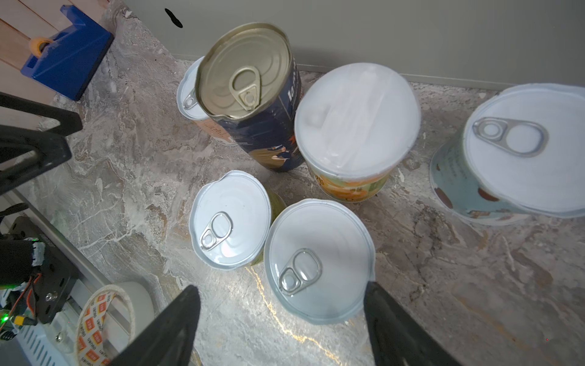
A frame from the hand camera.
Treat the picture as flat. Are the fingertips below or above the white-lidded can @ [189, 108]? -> below
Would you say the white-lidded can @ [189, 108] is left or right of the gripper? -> left
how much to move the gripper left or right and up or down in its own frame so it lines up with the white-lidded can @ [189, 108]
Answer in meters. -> left 0.089, then up 0.053
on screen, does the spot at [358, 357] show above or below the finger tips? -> below
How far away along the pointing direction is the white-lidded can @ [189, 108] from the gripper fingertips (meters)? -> 0.161
